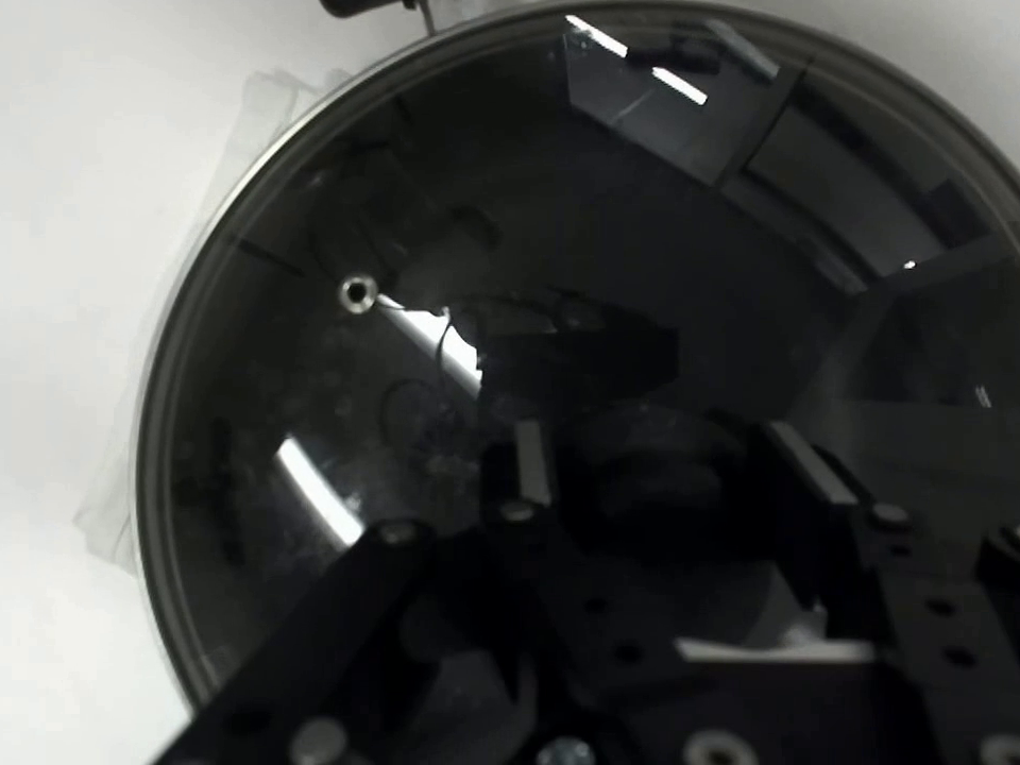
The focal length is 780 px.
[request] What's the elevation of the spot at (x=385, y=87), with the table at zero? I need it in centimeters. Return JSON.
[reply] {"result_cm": 10.6}
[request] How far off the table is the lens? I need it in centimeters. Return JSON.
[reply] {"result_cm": 30.1}
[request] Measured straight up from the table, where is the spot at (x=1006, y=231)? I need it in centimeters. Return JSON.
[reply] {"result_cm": 10.1}
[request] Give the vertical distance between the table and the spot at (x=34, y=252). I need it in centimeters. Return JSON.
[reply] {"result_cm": 0.0}
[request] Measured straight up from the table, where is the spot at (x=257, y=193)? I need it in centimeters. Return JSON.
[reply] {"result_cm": 10.6}
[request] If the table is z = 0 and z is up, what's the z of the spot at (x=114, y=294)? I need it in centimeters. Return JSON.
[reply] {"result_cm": 0.0}
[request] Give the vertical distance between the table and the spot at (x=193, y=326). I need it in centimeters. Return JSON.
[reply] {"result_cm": 10.3}
